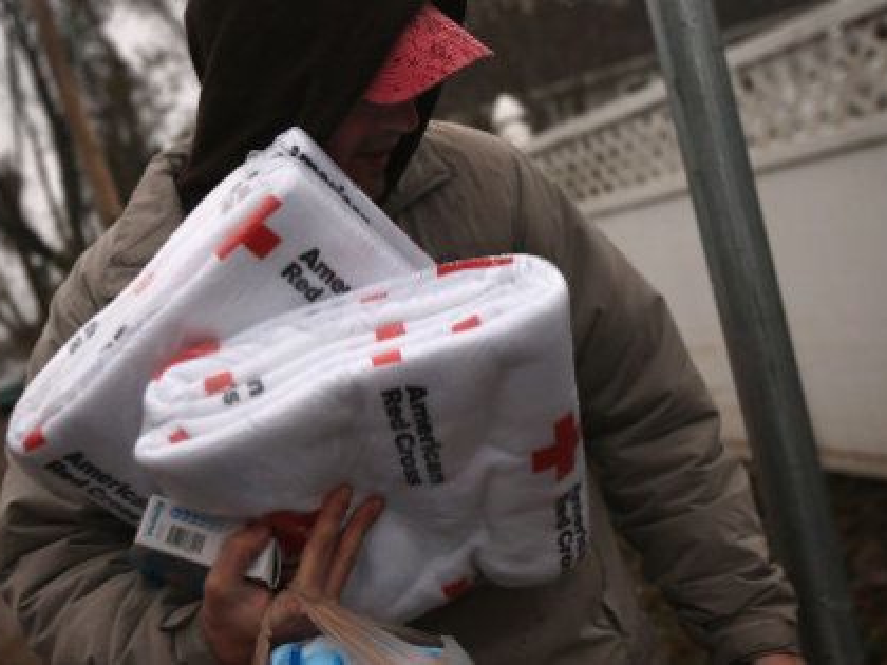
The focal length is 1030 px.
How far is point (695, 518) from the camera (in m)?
1.308
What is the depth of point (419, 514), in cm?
97.2
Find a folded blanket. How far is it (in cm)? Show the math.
Location: (393, 429)
Opposite edges: (144, 421), (579, 429)
Span in pixels = √((579 - 144)² + (429 - 421)²) = 435 px
Real span ≈ 38.0 cm
Distance from the camera = focal length · real span / span in pixels = 1030 · 38.0 / 435 = 90.0 cm
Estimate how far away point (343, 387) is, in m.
0.841
